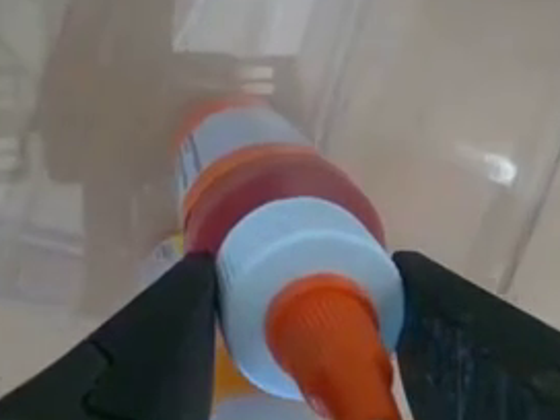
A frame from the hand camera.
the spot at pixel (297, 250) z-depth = 94mm
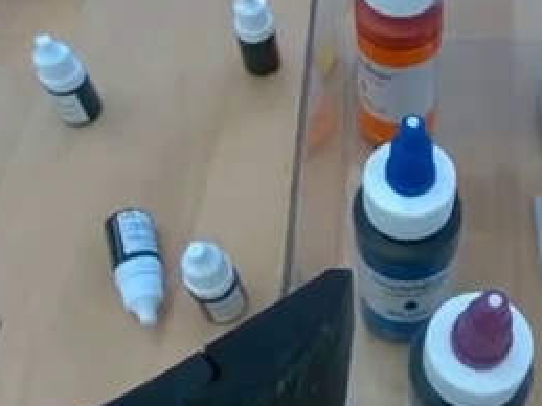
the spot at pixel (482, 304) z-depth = 147mm
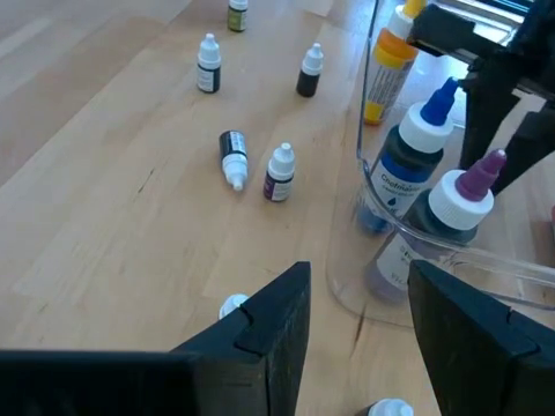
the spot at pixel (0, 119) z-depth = 280mm
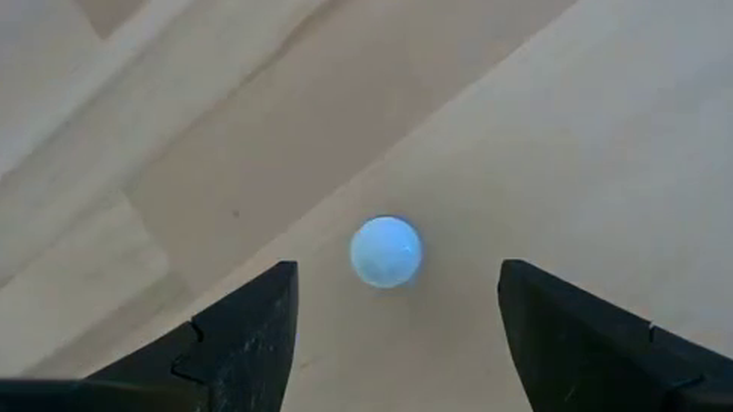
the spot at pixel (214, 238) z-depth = 158mm
